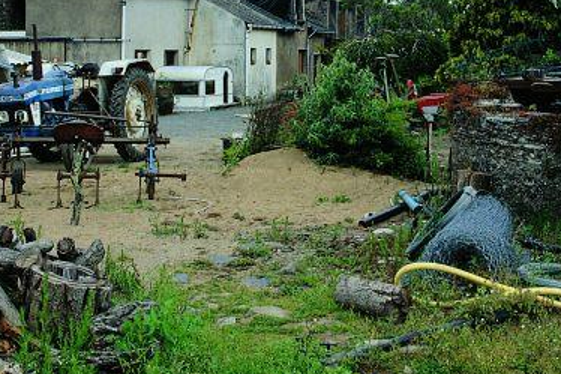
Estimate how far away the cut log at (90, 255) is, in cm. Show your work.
Endpoints: (99, 238), (86, 268)
Real span ≈ 23.2 cm
Span in pixels = √((99 − 86)² + (268 − 238)²) = 33 px
Focal length ≈ 890 px
Distance from the camera = focal length × real span ÷ span in pixels = 890 × 23.2 ÷ 33 = 625.7 cm
